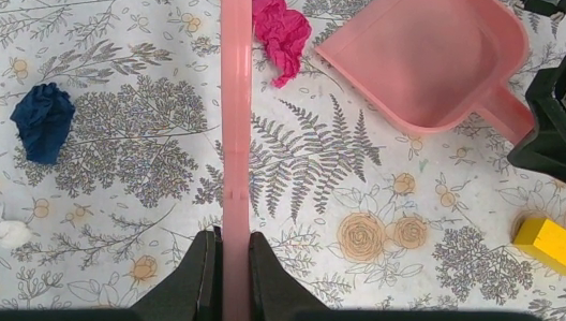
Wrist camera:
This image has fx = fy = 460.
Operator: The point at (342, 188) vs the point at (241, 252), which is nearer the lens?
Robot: The point at (241, 252)
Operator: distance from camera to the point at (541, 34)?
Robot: Roughly 0.432 meters
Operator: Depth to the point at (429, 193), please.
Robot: Roughly 0.393 meters
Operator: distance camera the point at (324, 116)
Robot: Roughly 0.390 meters
